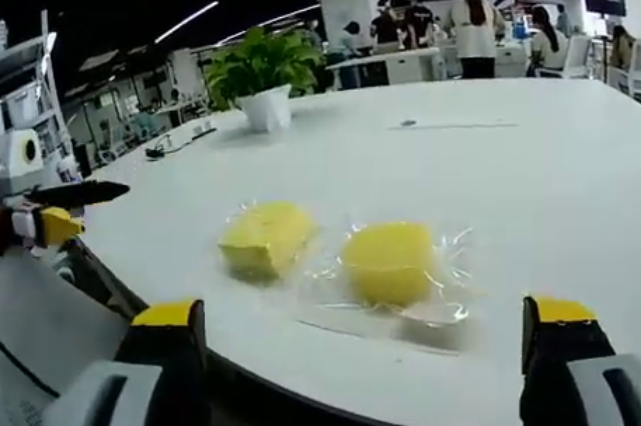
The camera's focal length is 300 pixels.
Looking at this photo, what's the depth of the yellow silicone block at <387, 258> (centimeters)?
About 23.3 cm.
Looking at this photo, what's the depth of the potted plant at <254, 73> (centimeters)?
About 76.6 cm.
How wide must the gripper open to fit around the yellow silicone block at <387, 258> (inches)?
About 2.9 in.
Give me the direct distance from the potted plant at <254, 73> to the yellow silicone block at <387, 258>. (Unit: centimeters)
About 71.8 cm.
